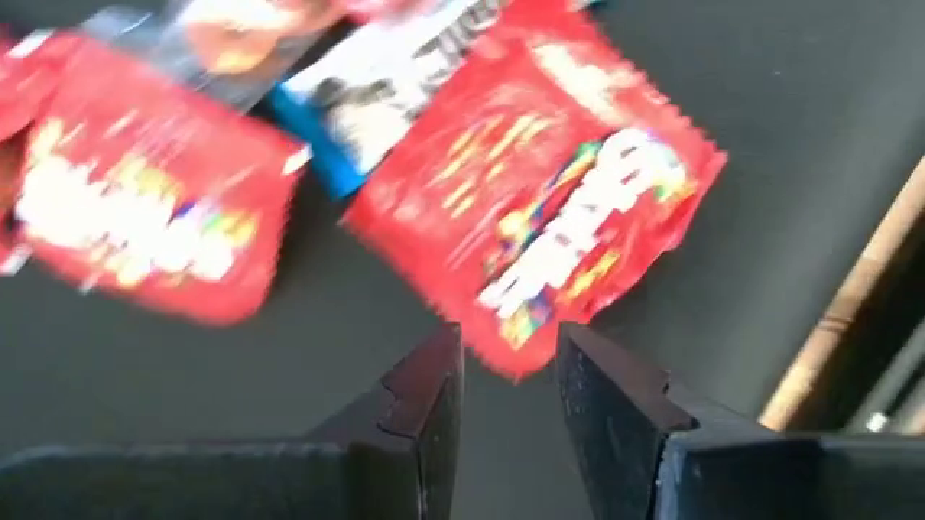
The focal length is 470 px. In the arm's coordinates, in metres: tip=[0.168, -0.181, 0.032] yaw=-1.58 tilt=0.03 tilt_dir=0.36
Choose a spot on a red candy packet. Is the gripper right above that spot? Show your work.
Red candy packet: at (528, 201)
Going straight down, the gripper lands at: (510, 300)
Error right in the picture ≈ 0.004 m
Error up in the picture ≈ 0.028 m
Picture right, in the arm's axes = (cos(yaw), sin(yaw)) = (cos(-1.58), sin(-1.58)) = (-0.009, -1.000)
Picture up, in the arm's axes = (-sin(yaw), cos(yaw)) = (1.000, -0.009)
Move = error right · picture right + error up · picture up = 0.004 · (-0.009, -1.000) + 0.028 · (1.000, -0.009) = (0.028, -0.004) m
Goal = tip + move = (0.168, -0.181) + (0.028, -0.004) = (0.196, -0.185) m
Distance to move = √(0.028² + (-0.004)²) = 0.028 m
Lined up (within 0.02 m)? 0.028 ≥ 0.02, so no
